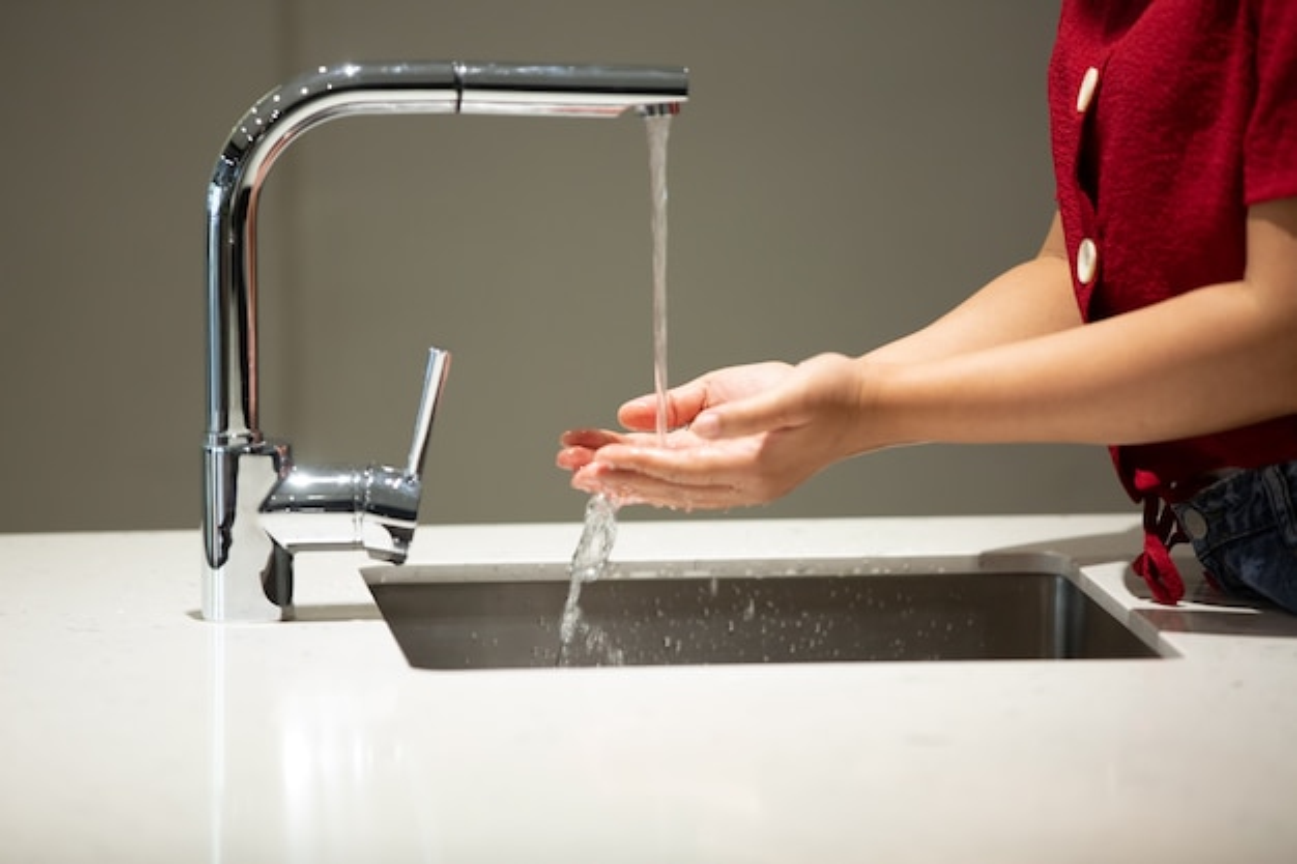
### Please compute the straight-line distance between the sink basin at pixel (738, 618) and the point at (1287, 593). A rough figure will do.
roughly 0.3 m

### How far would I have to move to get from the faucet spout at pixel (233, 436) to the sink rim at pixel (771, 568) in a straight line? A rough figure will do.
roughly 0.3 m

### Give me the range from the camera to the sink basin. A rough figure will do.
roughly 1.8 m

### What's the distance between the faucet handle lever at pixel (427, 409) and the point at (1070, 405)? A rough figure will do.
roughly 0.3 m

